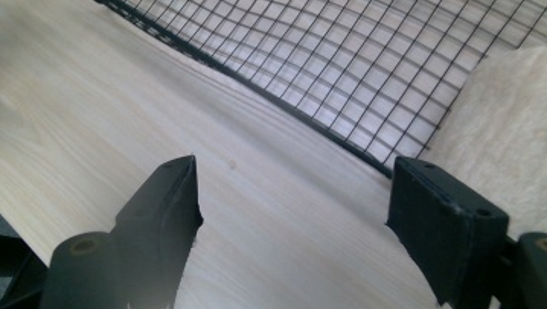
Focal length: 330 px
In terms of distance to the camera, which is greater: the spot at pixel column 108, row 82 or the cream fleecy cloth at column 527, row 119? The spot at pixel column 108, row 82
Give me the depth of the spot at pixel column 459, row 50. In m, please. Roughly 0.203 m
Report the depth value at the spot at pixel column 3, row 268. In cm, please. Roughly 46.4 cm
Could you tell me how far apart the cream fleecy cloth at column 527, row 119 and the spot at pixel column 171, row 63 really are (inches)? Roughly 9.0 in
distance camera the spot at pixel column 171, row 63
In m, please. Roughly 0.259 m
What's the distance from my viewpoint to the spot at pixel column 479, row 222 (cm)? Roughly 6.7 cm
